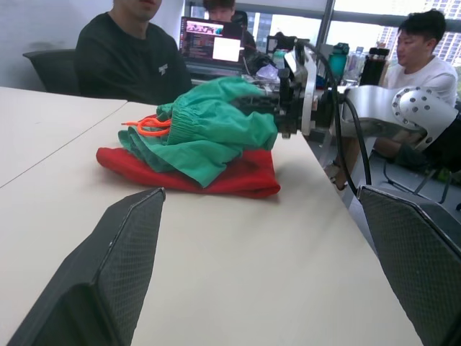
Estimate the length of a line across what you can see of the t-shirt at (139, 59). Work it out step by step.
Real size ≈ 36.1 cm
Endpoints: (75, 52), (185, 65)
Size in the image = √((185 − 75)² + (65 − 52)²) = 111 px
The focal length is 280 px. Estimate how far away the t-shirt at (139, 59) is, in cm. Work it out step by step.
Depth = focal length × real size / size in the image = 280 × 36.1 / 111 = 91.1 cm
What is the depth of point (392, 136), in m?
0.346
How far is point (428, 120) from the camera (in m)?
0.318
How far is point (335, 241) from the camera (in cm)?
28.4
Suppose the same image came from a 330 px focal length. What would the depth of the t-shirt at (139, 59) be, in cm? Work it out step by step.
Depth = focal length × real size / size in the image = 330 × 36.1 / 111 = 107.3 cm
